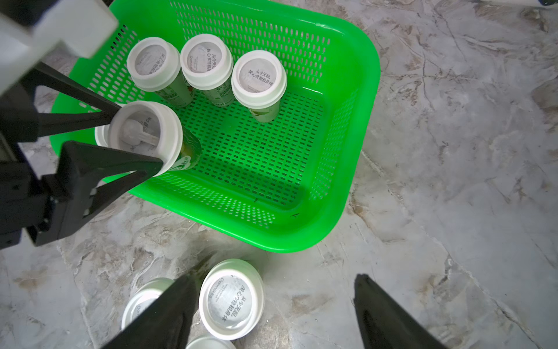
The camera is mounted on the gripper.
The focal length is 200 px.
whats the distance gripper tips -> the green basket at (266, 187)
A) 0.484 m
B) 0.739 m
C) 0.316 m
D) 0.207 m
D
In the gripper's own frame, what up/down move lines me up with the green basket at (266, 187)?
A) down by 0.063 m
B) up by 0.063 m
A
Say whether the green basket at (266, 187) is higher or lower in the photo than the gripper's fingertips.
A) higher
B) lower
A
